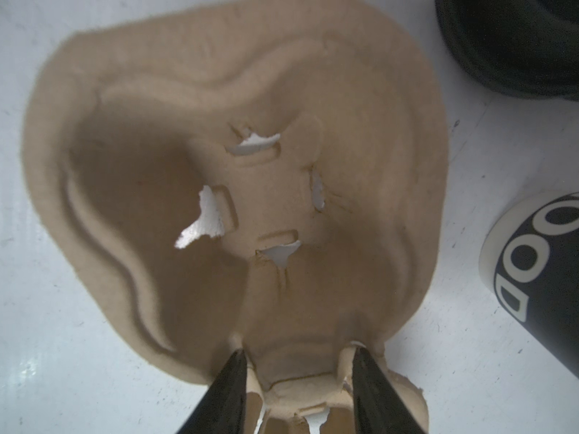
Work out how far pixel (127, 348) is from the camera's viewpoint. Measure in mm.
130

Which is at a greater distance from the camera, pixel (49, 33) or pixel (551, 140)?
pixel (551, 140)

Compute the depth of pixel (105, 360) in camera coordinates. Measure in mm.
131

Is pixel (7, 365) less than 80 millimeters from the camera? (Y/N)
N.

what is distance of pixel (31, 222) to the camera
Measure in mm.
106

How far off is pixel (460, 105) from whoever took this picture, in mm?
106

